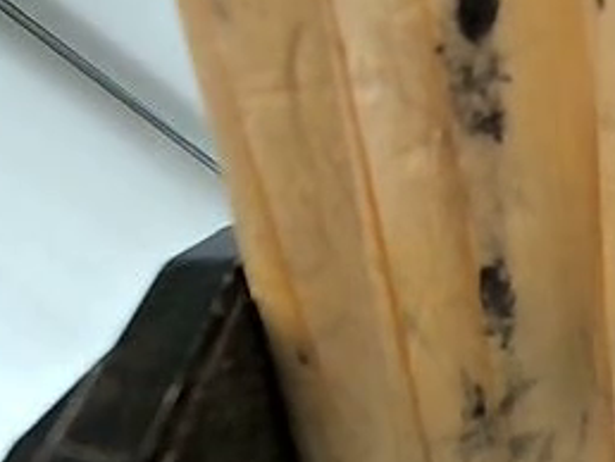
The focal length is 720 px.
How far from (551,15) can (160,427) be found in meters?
0.04

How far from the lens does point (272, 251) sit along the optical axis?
0.214ft

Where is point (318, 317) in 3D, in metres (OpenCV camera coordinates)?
(0.001, 0.008, 0.066)

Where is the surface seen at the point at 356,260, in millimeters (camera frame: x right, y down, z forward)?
(4, 3, 63)

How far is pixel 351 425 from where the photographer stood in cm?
7.2

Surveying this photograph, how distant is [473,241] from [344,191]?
0.038ft

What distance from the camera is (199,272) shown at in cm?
7.2

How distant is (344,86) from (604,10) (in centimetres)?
2.2

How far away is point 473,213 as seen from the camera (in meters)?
0.06

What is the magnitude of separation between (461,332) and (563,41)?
1.04 inches

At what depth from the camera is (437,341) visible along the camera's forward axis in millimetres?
64

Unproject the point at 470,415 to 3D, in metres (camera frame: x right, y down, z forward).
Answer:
(0.015, 0.017, 0.067)

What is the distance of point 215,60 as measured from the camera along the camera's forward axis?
0.06 metres

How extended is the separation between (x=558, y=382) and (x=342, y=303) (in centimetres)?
2.2

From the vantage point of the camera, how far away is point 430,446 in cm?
7.0

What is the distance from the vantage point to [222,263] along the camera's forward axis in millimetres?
72

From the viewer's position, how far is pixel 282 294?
6.7 centimetres
